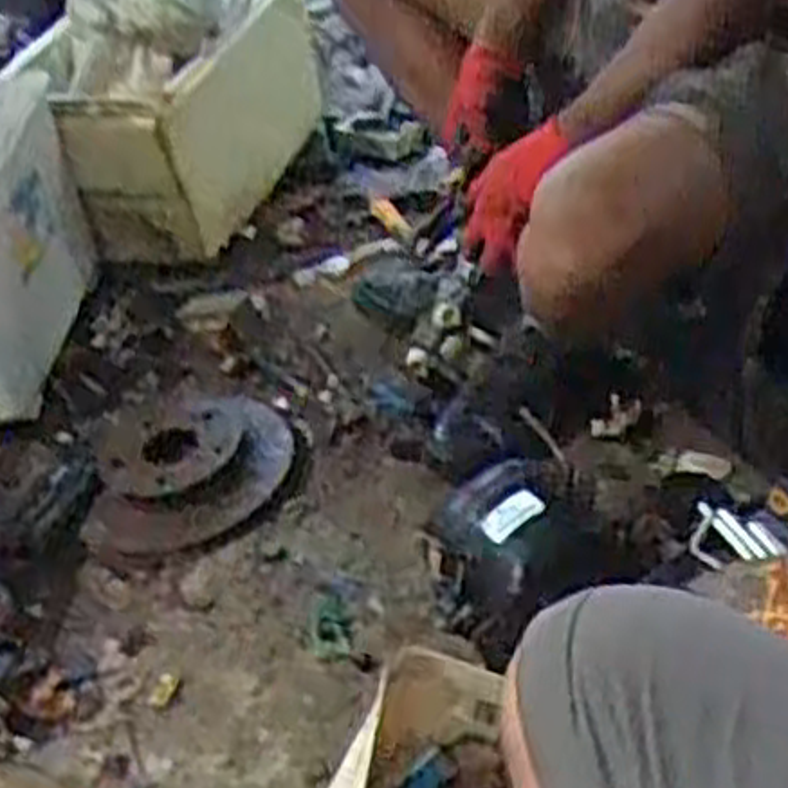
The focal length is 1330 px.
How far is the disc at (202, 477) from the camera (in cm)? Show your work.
Edge pixels: (95, 454), (298, 454)
Real size ≈ 21.9 cm
Apparent size = 298 − 95 = 203 px
Distance = focal length × real size / apparent size = 1330 × 21.9 / 203 = 143.5 cm
